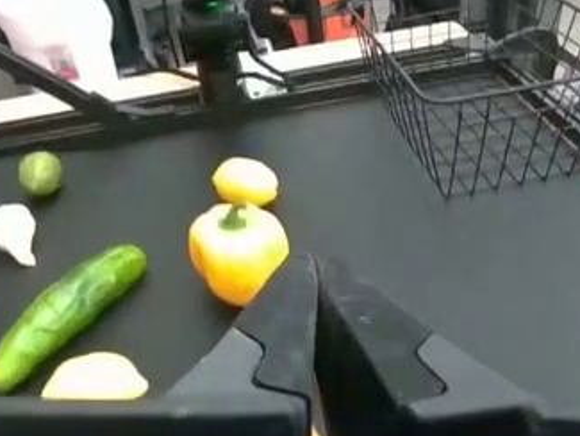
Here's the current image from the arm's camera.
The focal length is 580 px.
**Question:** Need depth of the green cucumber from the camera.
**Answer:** 47.3 cm

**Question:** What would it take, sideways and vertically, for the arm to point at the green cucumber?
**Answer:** left: 16.6 cm / down: 20.4 cm

